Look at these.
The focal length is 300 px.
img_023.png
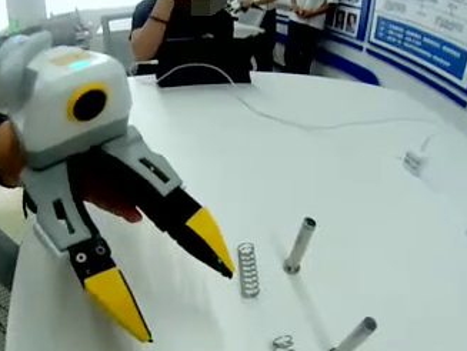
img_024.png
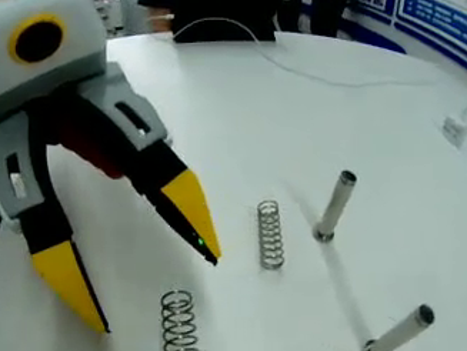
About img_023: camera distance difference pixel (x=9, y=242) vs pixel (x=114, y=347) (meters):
0.06
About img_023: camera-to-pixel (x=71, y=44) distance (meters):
3.55
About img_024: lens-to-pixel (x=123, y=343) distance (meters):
0.14
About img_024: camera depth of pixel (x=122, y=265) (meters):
0.18
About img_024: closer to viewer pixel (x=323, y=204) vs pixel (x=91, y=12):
pixel (x=91, y=12)
